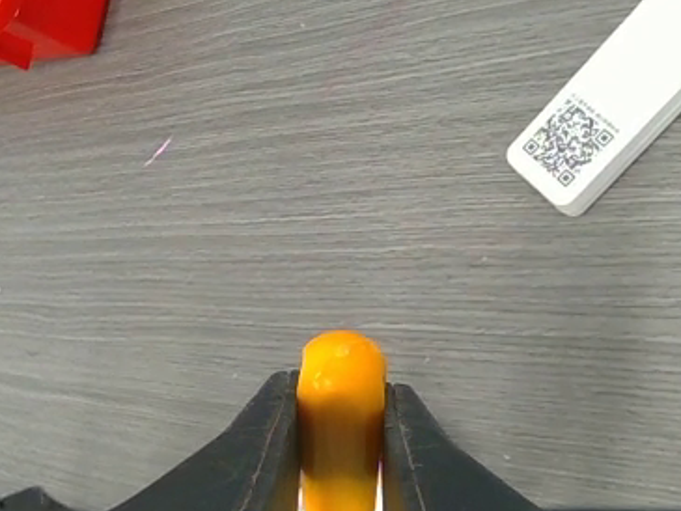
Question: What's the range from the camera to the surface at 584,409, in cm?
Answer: Approximately 27.2 cm.

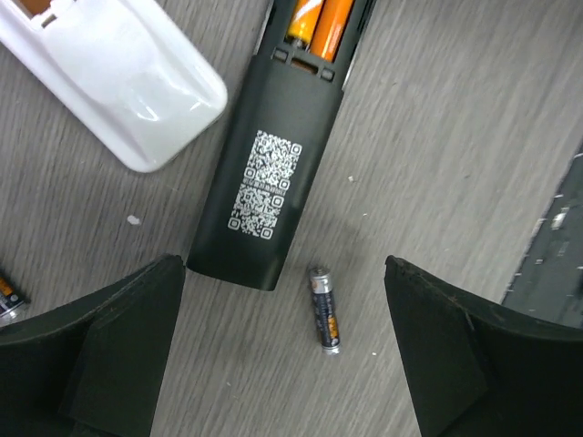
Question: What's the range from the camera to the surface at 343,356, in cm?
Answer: Approximately 18.3 cm.

